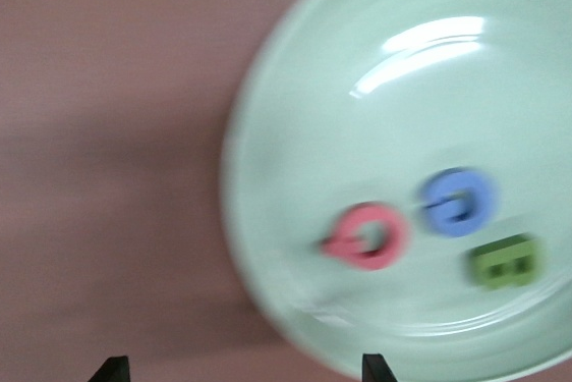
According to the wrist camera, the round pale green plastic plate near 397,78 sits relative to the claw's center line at 11.7 cm up.
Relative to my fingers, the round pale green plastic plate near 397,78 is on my right.
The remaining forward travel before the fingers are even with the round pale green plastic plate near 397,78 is 1.4 cm.
